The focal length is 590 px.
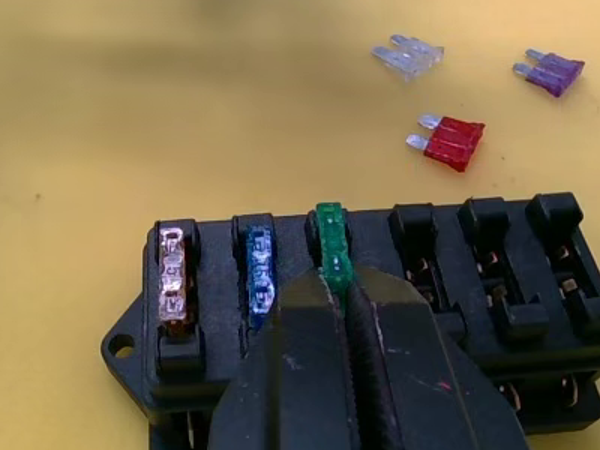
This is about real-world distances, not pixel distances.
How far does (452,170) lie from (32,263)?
0.122 meters

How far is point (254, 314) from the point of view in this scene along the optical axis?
4.53 inches

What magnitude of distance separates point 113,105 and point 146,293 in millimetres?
87

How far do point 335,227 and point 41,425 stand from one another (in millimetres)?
78

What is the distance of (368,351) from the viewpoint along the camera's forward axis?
0.073 m

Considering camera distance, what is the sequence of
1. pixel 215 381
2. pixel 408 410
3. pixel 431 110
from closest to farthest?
pixel 408 410, pixel 215 381, pixel 431 110

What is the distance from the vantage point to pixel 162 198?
0.165m

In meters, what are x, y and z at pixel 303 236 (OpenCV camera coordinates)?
(0.001, 0.003, 0.126)

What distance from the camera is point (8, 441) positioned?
12.3cm

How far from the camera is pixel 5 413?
0.126 metres

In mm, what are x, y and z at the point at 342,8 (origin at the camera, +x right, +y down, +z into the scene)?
(16, -82, 224)

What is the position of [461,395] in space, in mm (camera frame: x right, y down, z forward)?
(18, 19, 66)

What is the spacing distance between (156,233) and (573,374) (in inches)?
3.68

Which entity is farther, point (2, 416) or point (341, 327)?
point (2, 416)

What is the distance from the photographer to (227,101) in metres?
0.191

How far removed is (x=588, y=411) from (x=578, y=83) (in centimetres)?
12.7

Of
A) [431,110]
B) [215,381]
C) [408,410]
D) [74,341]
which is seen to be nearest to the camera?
[408,410]

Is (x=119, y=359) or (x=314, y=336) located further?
(x=119, y=359)

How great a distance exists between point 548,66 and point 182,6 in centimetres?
13.2

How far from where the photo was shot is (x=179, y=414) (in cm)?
11.6

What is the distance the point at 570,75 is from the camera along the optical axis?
0.648ft

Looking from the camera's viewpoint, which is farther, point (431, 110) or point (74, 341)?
point (431, 110)

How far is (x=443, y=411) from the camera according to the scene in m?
0.063
